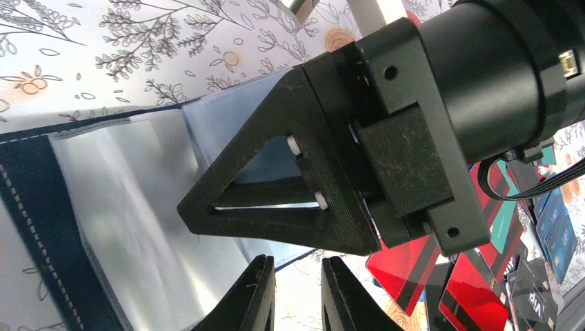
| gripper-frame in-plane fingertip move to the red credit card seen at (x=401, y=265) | 0.075 m to the right and 0.086 m down |
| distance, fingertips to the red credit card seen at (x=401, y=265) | 0.147 m |
